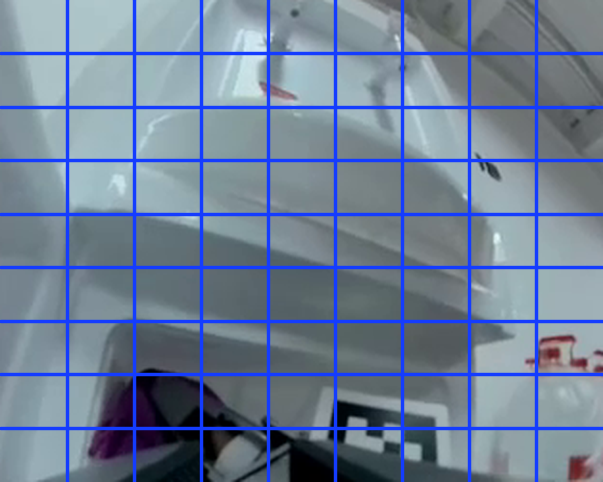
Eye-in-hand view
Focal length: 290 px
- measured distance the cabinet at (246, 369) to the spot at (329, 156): 113 mm
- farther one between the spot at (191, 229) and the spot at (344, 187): the spot at (344, 187)
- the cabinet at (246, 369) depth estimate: 143 mm
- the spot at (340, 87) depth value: 279 mm
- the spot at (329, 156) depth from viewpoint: 127 mm
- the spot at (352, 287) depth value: 142 mm
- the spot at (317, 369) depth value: 159 mm
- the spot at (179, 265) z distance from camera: 121 mm
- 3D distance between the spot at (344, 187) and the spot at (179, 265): 81 mm
